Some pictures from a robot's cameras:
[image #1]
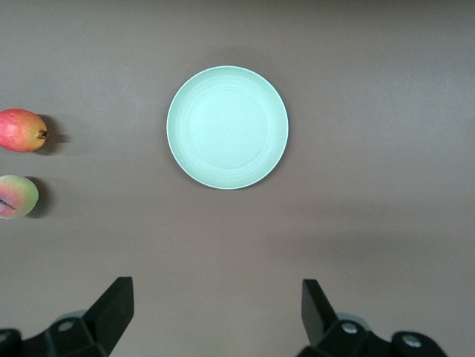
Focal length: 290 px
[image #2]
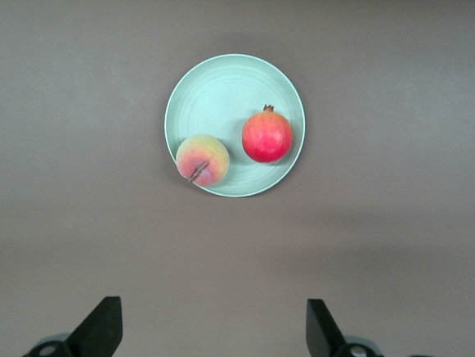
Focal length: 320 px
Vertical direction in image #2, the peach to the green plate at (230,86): up.
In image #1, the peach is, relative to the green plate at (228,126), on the left.
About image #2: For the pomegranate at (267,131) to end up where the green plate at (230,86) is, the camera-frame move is 6 centimetres to the left, 8 centimetres up and 6 centimetres forward.
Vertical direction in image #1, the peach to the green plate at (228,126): up.
